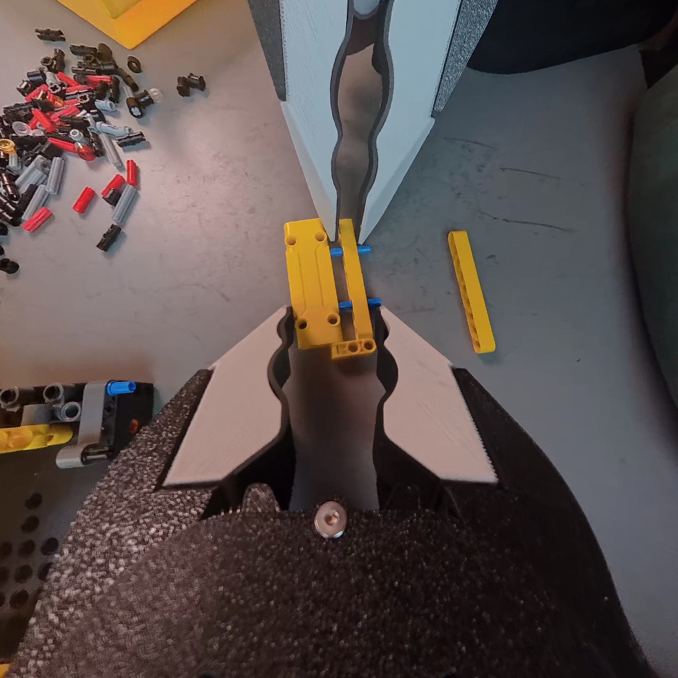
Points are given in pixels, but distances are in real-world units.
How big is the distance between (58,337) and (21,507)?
81 millimetres

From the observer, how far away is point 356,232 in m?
0.158

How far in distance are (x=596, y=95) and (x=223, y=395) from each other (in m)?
0.302

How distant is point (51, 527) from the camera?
0.108m

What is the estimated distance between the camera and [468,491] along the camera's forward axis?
61 mm

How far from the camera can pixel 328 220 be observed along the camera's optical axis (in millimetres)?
150

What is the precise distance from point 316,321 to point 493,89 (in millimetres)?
207

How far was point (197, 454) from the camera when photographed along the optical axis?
6.7 cm

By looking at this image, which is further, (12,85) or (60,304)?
(12,85)

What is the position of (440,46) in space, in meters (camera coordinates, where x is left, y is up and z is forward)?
(-0.039, 0.112, 0.109)

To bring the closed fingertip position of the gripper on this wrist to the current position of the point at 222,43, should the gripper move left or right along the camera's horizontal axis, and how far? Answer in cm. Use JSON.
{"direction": "left", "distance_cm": 8.1}

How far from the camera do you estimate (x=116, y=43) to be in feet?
0.640

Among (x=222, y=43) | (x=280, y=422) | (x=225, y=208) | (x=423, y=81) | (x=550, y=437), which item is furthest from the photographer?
(x=222, y=43)

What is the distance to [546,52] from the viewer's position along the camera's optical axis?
192 millimetres

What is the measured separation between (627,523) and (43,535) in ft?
0.823

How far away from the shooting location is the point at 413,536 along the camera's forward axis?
0.164 ft

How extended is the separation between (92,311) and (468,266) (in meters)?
0.205

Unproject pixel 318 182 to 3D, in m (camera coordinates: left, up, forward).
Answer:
(0.010, 0.075, 0.137)

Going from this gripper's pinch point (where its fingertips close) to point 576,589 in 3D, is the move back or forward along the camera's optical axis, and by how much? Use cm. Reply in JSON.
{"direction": "back", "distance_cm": 10.6}

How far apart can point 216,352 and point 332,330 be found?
0.063 m

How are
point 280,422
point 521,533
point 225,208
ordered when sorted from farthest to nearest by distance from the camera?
point 225,208 → point 280,422 → point 521,533

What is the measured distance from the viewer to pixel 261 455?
67 mm

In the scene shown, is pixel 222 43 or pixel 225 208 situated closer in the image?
pixel 225 208

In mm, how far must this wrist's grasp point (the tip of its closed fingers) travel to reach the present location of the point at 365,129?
128

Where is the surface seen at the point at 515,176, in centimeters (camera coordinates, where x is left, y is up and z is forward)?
(-11.1, 10.3, 18.0)

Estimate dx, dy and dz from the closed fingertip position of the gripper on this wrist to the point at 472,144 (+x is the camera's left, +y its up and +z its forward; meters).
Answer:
(-0.087, 0.112, 0.032)

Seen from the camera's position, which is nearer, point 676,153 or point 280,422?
point 280,422
